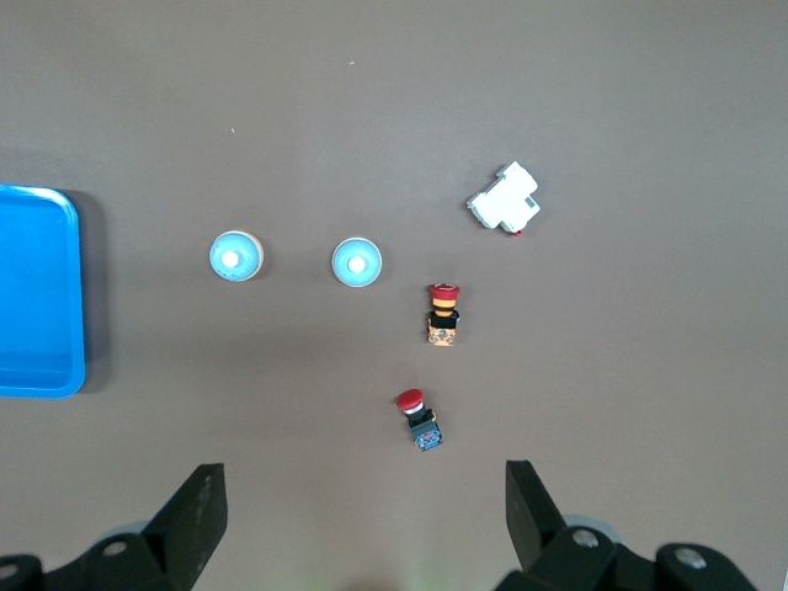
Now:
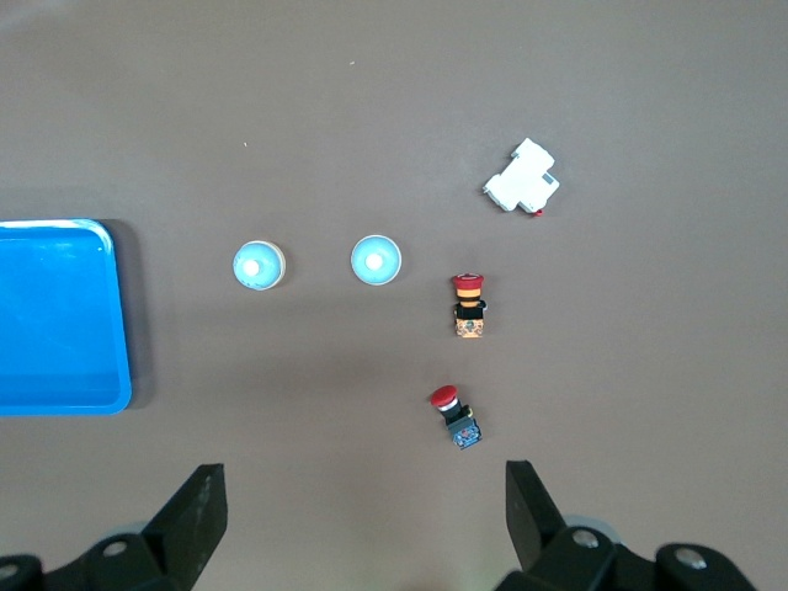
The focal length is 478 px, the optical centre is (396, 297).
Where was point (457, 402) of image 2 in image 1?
[422, 405]
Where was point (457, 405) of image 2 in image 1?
[422, 409]
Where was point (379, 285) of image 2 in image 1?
[358, 287]
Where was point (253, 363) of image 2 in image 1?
[219, 354]
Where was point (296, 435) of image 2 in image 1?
[257, 428]
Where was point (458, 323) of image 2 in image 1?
[431, 330]
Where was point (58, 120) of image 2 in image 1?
[21, 75]
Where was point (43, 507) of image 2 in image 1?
out of view
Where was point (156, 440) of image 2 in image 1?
[107, 426]
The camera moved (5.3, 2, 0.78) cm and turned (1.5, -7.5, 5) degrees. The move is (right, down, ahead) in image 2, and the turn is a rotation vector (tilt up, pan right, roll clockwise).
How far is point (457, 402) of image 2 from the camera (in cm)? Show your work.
In image 1: (422, 405)
Lens distortion: small
Corrected for the turn = (422, 405) rotated by (-1.5, 7.5, -5) degrees = (496, 415)
Parallax in x = 496 - 457 = 39 px
Pixels from centre = 496 - 396 = 100 px
Depth = (focal length · move right - pixels from centre · move ahead) / parallax = (478 · 5.3 - 100 · 0.78) / 39 = (2533.4 - 78) / 39 = 2455.4 / 39 = 63.0 cm
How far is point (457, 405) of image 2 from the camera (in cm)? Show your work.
In image 1: (422, 409)
Lens distortion: small
Corrected for the turn = (422, 409) rotated by (-1.5, 7.5, -5) degrees = (496, 419)
Parallax in x = 496 - 457 = 39 px
Pixels from centre = 496 - 396 = 100 px
Depth = (focal length · move right - pixels from centre · move ahead) / parallax = (478 · 5.3 - 100 · 0.78) / 39 = (2533.4 - 78) / 39 = 2455.4 / 39 = 63.0 cm
